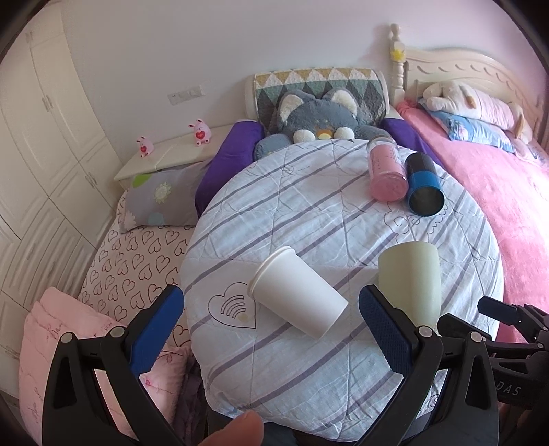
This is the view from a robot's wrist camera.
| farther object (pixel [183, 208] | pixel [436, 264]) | Pixel [183, 208] |
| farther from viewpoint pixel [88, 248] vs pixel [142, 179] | Pixel [88, 248] |
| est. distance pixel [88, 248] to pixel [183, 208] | 115.6 cm |
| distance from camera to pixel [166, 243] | 95.1 cm |
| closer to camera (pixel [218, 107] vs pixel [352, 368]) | Pixel [352, 368] |
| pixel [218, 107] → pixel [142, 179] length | 66.0 cm |
